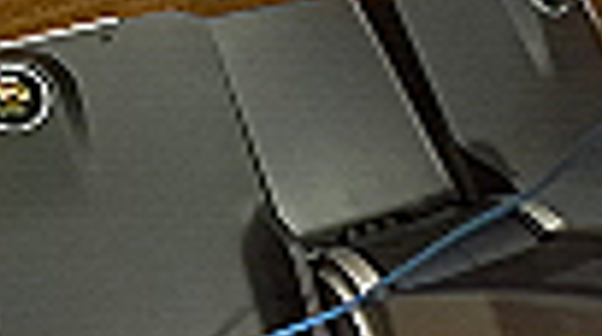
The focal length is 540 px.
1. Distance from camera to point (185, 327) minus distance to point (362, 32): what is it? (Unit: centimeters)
-16.5 cm
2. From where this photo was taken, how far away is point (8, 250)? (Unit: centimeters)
37.8 cm
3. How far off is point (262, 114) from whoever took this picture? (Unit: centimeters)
49.7 cm
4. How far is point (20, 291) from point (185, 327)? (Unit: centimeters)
12.4 cm
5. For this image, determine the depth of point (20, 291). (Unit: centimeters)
37.5 cm
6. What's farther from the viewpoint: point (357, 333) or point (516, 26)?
Point (516, 26)
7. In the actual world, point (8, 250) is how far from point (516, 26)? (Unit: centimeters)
52.3 cm
